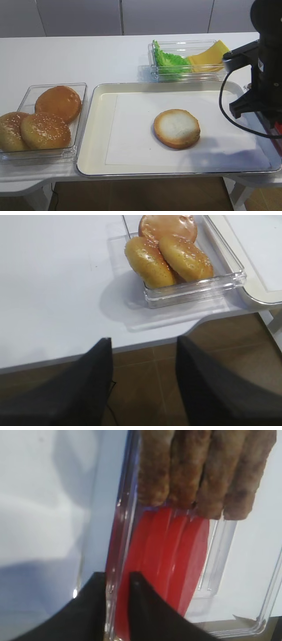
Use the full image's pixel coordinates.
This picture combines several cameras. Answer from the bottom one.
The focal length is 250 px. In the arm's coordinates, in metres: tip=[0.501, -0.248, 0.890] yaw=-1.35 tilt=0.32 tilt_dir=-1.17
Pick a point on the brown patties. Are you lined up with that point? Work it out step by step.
Brown patties: pixel (199, 464)
Spot straight below the gripper: (90, 549)
Error right in the image ≈ 0.038 m
Error up in the image ≈ 0.059 m
Image right, in the arm's axes = (cos(yaw), sin(yaw)) = (cos(-1.35), sin(-1.35)) = (0.219, -0.976)
Image up, in the arm's axes = (-sin(yaw), cos(yaw)) = (0.976, 0.219)
Move = error right × image right + error up × image up = 0.038 × (0.219, -0.976) + 0.059 × (0.976, 0.219) = (0.066, -0.024) m
Goal = tip + move = (0.501, -0.248) + (0.066, -0.024) = (0.567, -0.272) m
Length of the move = √(0.066² + (-0.024)²) = 0.070 m
Lined up (within 0.02 m)? 0.070 ≥ 0.02, so no
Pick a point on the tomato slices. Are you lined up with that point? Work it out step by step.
Tomato slices: pixel (169, 558)
Spot straight below the gripper: (90, 549)
Error right in the image ≈ 0.032 m
Error up in the image ≈ 0.011 m, after correcting for the viewing angle (in raw pixels, the point is below the landing spot)
Image right, in the arm's axes = (cos(yaw), sin(yaw)) = (cos(-1.35), sin(-1.35)) = (0.219, -0.976)
Image up, in the arm's axes = (-sin(yaw), cos(yaw)) = (0.976, 0.219)
Move = error right × image right + error up × image up = 0.032 × (0.219, -0.976) + 0.011 × (0.976, 0.219) = (0.018, -0.029) m
Goal = tip + move = (0.501, -0.248) + (0.018, -0.029) = (0.519, -0.277) m
Length of the move = √(0.018² + (-0.029)²) = 0.034 m
Lined up (within 0.02 m)? 0.034 ≥ 0.02, so no
